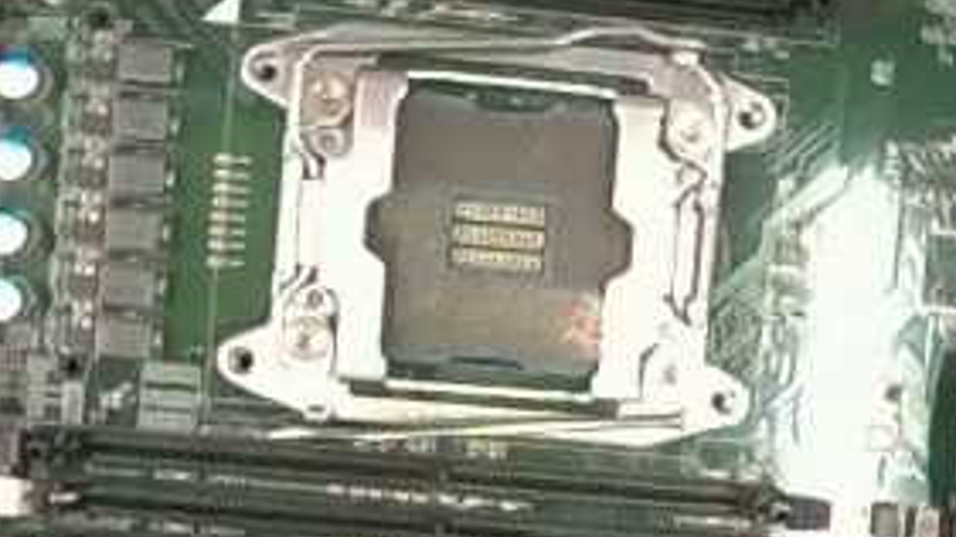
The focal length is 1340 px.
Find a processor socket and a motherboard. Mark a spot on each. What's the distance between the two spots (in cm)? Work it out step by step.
Processor socket: at (495, 263), depth ≈ 25.7 cm
Motherboard: at (365, 260), depth ≈ 25.1 cm
Offset across the image ≈ 2.4 cm
Depth offset = 25.7 - 25.1 = 0.6 cm
Distance = √(offset across the image² + depth offset²) = √(2.4² + 0.6²) = 2.5 cm
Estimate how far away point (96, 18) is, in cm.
25.3
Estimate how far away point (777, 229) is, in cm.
26.2
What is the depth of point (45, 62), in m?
0.253
